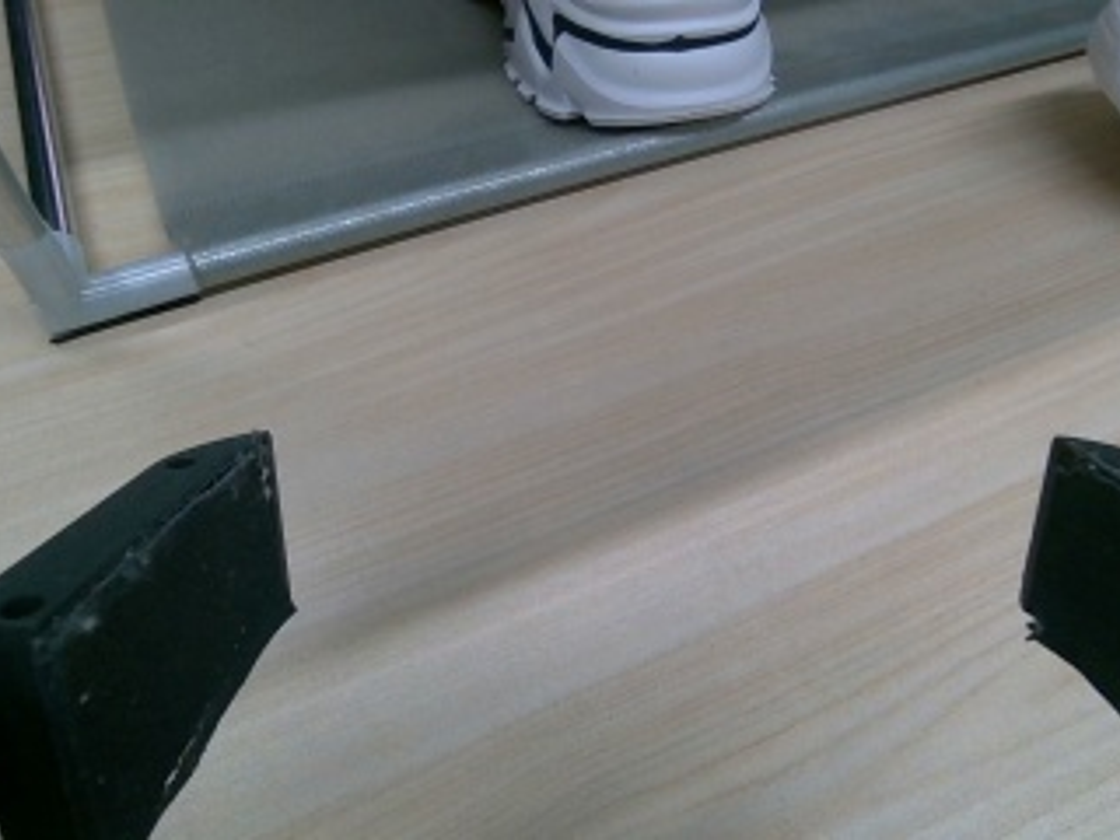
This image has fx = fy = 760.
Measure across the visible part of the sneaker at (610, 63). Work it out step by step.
True size: about 8.4 cm
Edges: (505, 63), (768, 63)
Size in the image = 768 - 505 = 263 px
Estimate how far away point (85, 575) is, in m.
0.06
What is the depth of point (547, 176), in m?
0.22
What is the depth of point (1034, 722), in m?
0.15
